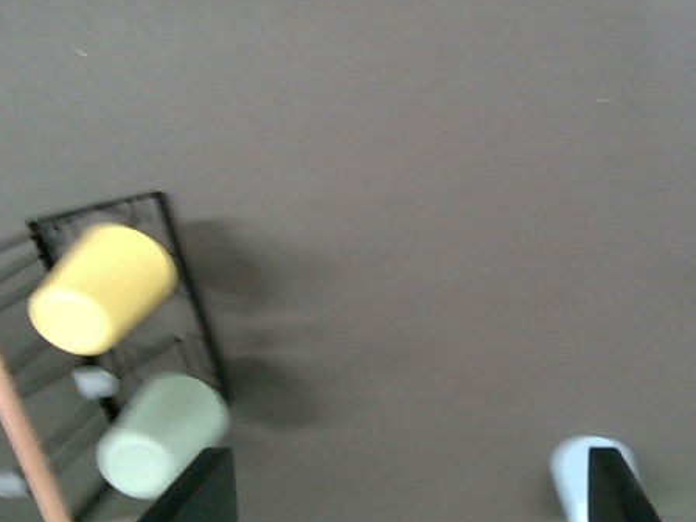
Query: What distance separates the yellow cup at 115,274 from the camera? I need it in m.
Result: The depth is 0.399 m.
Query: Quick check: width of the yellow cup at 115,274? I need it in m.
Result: About 0.066 m across.
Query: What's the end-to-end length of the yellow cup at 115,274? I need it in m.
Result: Maybe 0.096 m.
